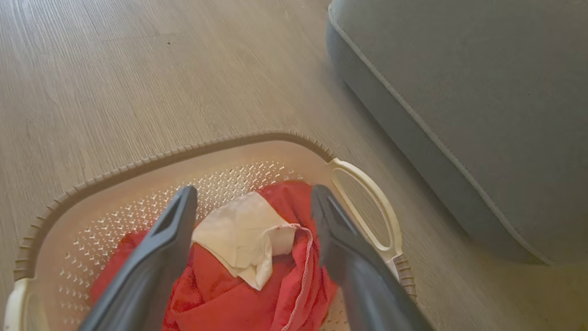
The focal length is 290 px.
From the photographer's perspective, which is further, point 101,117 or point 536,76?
point 101,117

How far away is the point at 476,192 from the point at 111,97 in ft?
1.897

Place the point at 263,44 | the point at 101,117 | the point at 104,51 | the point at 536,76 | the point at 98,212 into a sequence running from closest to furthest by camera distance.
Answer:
the point at 98,212 < the point at 536,76 < the point at 101,117 < the point at 104,51 < the point at 263,44

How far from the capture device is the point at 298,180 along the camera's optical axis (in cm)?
35.2

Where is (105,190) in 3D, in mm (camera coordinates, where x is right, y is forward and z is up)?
(-157, 220, -21)

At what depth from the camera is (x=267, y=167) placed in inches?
13.35

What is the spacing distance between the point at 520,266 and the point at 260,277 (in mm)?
551

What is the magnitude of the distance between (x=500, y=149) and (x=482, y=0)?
0.190 metres

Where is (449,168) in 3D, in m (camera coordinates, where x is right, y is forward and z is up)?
(0.239, 0.469, -0.004)

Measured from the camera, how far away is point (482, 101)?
398mm

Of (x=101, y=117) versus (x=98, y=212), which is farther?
(x=101, y=117)

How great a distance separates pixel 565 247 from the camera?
0.392 meters

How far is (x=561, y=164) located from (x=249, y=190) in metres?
0.370

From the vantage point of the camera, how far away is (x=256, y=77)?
22.27 inches

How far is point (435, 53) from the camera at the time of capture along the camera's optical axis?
0.424 metres

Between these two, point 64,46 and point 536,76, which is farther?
point 64,46

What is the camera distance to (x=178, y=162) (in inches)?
10.08

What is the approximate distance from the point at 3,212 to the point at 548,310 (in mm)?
861

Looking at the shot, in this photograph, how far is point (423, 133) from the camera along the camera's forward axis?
18.79 inches

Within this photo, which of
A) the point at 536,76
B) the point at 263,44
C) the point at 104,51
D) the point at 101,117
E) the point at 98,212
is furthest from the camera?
the point at 263,44

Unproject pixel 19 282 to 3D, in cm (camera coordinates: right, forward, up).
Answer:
(-18.2, 16.6, -7.9)

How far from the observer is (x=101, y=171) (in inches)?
14.27

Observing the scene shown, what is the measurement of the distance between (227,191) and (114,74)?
1.014ft
